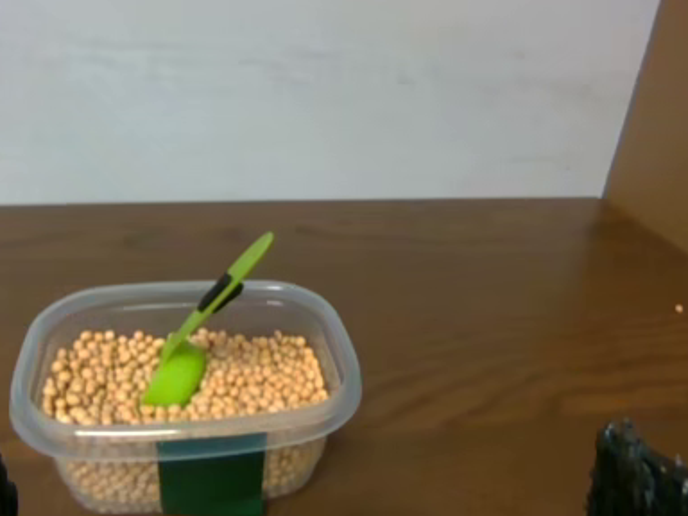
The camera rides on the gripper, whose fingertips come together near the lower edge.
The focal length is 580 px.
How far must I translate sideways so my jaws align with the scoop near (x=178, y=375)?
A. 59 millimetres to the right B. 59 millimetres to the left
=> B.
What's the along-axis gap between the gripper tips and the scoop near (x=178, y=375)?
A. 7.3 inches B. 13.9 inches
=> A.
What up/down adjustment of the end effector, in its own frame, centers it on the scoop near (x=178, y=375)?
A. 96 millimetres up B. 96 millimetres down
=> B.
